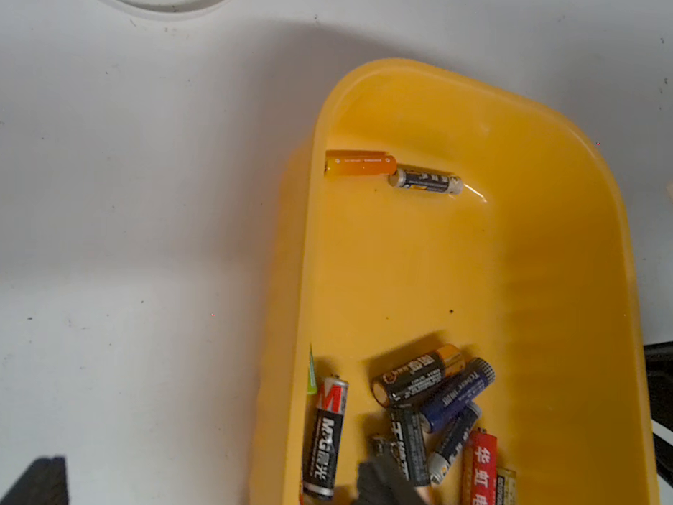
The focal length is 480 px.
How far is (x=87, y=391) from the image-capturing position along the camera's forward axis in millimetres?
193

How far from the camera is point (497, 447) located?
0.901 feet

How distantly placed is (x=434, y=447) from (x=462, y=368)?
0.039 m

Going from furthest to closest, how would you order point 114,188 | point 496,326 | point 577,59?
point 577,59 → point 496,326 → point 114,188

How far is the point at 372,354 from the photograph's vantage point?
262mm

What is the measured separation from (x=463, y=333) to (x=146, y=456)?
0.176 meters

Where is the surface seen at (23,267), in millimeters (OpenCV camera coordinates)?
(-136, 7, 186)

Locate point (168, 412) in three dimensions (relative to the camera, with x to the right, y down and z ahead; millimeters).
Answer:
(-75, 66, 209)

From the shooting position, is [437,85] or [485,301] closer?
[437,85]

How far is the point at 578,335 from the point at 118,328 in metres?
0.219

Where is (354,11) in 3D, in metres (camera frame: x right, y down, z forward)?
(0.009, -0.140, 0.299)

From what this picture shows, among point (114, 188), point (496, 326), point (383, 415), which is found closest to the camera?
point (114, 188)

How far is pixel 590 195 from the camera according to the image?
10.73 inches

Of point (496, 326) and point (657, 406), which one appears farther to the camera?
point (496, 326)

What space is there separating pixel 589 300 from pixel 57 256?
0.826ft

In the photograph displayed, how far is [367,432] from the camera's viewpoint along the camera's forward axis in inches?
10.00

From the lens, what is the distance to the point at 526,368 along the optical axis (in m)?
0.293

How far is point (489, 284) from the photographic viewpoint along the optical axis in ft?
1.004

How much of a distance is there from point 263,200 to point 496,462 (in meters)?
0.174

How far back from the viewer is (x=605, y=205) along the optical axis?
26.9cm

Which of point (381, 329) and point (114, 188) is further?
point (381, 329)

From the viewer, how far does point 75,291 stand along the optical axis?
196 millimetres

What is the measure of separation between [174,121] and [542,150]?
18.6cm
